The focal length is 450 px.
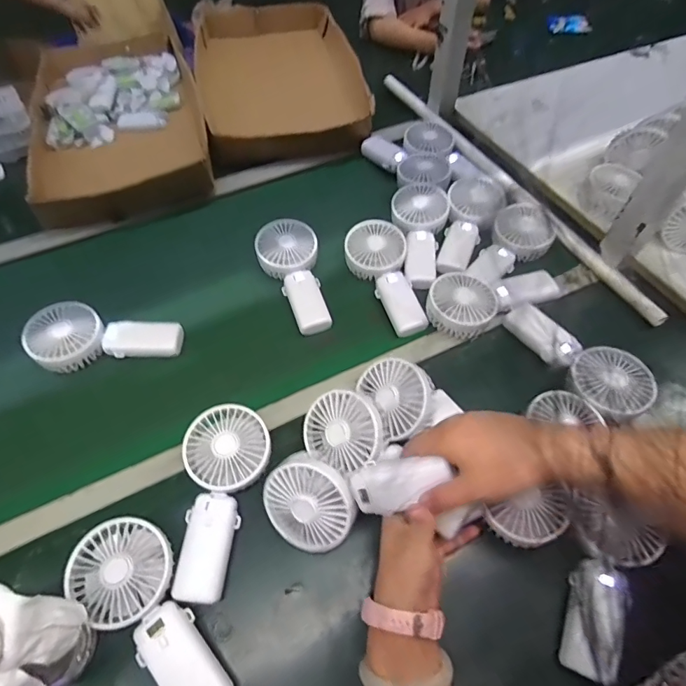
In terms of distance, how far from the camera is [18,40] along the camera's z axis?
1895 mm

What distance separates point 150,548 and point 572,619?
393 mm

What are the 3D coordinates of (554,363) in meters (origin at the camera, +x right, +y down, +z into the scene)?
(0.252, 0.025, 0.538)

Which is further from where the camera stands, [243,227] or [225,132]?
[225,132]

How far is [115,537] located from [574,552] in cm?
43.0

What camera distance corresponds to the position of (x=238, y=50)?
1021mm

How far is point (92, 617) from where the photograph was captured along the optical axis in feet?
1.257

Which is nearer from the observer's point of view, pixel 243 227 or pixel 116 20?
pixel 243 227

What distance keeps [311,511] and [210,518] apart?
0.345 feet

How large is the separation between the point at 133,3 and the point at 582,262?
5.820ft

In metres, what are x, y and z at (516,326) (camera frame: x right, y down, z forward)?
(0.221, -0.021, 0.574)

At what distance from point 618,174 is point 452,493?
1.806 feet

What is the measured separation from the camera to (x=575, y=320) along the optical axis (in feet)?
2.102

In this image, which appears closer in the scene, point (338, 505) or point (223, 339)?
point (338, 505)

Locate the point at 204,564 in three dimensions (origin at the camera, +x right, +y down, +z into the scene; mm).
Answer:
(-132, 211, 430)

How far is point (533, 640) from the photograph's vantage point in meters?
0.414

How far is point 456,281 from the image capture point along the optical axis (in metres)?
0.586

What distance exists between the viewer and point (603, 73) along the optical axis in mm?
881

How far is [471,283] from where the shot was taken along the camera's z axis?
58.3 cm

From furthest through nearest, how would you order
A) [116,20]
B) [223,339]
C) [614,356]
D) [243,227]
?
[116,20], [243,227], [223,339], [614,356]

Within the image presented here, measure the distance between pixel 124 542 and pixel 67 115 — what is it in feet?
2.578

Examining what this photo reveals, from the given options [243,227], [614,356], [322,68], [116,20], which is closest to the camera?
[614,356]

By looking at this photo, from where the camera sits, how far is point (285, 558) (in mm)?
452
